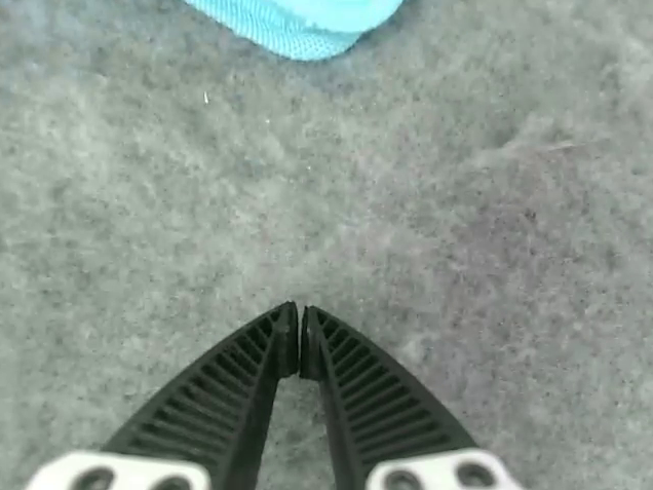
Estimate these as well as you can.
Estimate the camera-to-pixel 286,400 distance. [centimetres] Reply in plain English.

Depth: 13.3 cm.

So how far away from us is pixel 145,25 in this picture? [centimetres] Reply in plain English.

Looks like 13.6 cm.

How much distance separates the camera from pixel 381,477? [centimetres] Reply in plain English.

Pixel 381,477 sits about 7.0 cm away.

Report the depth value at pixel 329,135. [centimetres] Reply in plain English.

Roughly 14.0 cm from the viewpoint.

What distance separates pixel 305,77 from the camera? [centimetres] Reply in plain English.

The camera is 14.1 cm from pixel 305,77.

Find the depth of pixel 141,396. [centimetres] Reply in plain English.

It's 12.9 cm away.

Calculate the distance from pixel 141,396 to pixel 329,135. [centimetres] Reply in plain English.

Somewhere around 9.2 cm.

